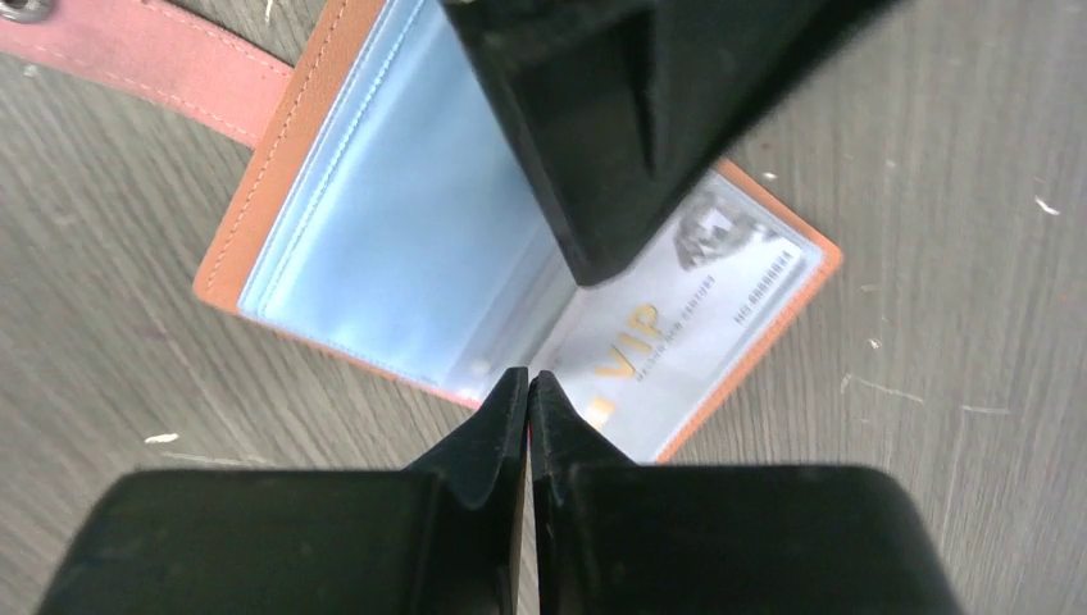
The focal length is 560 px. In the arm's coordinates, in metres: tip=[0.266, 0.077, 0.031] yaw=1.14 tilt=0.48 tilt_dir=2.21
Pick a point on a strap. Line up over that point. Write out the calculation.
Strap: at (133, 45)
Where the gripper would land: (508, 341)
Error right in the image ≈ -0.077 m
Error up in the image ≈ 0.082 m
Image right, in the arm's axes = (cos(yaw), sin(yaw)) = (cos(1.14), sin(1.14)) = (0.418, 0.909)
Image up, in the arm's axes = (-sin(yaw), cos(yaw)) = (-0.909, 0.418)
Move = error right × image right + error up × image up = -0.077 × (0.418, 0.909) + 0.082 × (-0.909, 0.418) = (-0.107, -0.036) m
New position = tip + move = (0.266, 0.077) + (-0.107, -0.036) = (0.159, 0.041) m
Distance to move = √((-0.107)² + (-0.036)²) = 0.113 m
Already lined up (within 0.02 m)? 0.113 ≥ 0.02, so no
